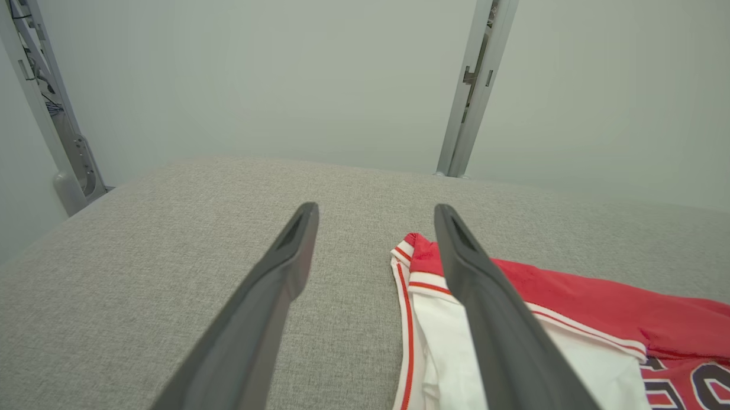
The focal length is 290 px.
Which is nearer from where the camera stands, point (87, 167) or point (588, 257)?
point (588, 257)

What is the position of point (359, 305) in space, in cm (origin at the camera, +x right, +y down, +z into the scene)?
(-0.4, 7.8, 22.7)

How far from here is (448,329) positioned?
8.19 inches

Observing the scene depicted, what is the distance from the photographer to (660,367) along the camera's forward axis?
0.637 ft

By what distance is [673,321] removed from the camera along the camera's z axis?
218mm

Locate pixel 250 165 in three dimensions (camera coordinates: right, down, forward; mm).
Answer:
(-169, -60, 427)

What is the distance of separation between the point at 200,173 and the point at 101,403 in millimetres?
287

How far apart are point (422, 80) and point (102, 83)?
793mm

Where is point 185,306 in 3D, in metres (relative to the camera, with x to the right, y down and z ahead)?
(-0.134, 0.076, 0.214)

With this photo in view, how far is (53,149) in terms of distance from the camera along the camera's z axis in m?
0.555

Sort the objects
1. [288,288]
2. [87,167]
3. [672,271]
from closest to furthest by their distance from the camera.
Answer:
[288,288] < [672,271] < [87,167]

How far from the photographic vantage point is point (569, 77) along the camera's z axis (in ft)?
2.034

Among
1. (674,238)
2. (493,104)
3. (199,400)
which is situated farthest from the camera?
(493,104)

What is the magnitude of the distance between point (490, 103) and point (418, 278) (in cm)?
57.3

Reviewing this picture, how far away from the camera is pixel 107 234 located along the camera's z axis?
0.278m

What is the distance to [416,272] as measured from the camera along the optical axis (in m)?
0.249

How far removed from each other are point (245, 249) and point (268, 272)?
0.213 meters

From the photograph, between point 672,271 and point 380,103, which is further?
point 380,103

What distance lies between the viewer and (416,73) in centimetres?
63.9

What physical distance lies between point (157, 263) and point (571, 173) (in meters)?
0.890

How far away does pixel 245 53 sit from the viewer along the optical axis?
2.083 ft

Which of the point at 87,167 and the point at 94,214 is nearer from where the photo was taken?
the point at 94,214

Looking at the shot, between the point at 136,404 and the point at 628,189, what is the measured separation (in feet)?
3.457
